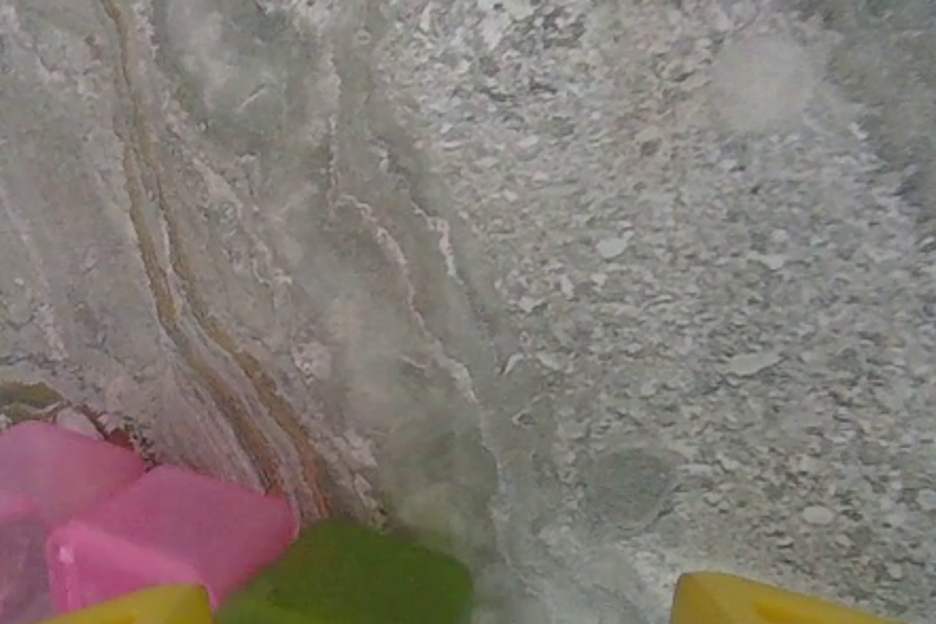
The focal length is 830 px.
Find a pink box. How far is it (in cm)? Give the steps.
Position in the image: (158, 527)
Edges: (49, 541), (293, 535)
Apparent span = sqrt((293 - 49)^2 + (541 - 535)^2) = 244 px
Actual span: about 3.2 cm
Distance = focal length * actual span / apparent span = 830 * 3.2 / 244 = 10.9 cm
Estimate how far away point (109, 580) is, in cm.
10.9
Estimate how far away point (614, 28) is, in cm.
10.7
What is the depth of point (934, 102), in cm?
9.5
